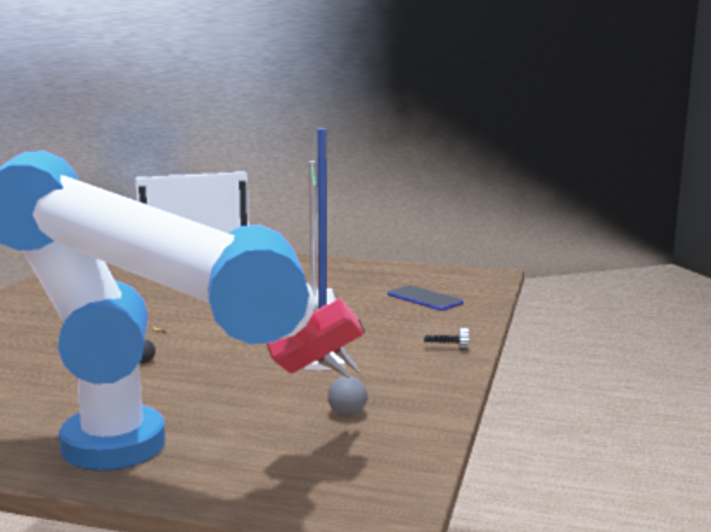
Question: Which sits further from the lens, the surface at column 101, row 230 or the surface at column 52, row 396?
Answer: the surface at column 52, row 396

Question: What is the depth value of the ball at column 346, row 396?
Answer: ~123.2 cm

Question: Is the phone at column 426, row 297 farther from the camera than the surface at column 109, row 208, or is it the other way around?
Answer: the phone at column 426, row 297

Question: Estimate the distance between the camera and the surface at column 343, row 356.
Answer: ~112.6 cm

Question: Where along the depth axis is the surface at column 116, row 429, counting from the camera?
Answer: ~111.9 cm

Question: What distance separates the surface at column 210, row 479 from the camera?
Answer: ~108.6 cm

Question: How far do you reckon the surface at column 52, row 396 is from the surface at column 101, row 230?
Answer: ~44.9 cm

